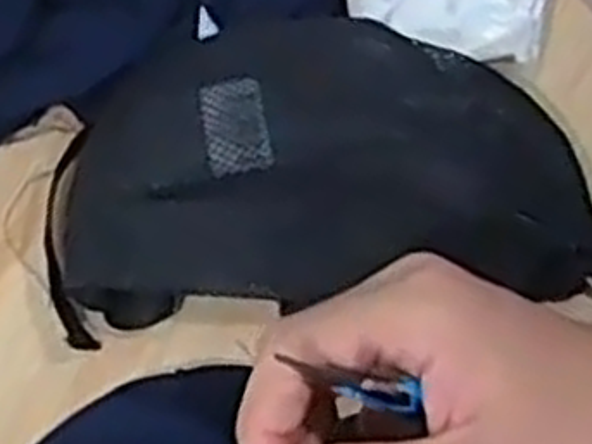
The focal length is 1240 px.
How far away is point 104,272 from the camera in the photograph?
0.61 metres

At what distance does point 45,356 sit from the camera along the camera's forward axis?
63.3cm

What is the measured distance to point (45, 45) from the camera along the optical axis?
0.65 metres

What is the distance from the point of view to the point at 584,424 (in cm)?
37.9

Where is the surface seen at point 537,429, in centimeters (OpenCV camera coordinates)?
(7.4, 6.4, 37.9)

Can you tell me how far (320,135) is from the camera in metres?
0.59

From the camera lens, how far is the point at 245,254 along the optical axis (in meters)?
0.60

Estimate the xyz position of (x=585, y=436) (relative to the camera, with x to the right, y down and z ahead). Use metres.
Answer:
(0.089, 0.066, 0.379)

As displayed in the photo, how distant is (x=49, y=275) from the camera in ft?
2.11

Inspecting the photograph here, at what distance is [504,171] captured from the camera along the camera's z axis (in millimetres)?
606

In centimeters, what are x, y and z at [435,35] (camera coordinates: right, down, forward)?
(7.3, -9.7, 64.2)

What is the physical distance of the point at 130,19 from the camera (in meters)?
0.65
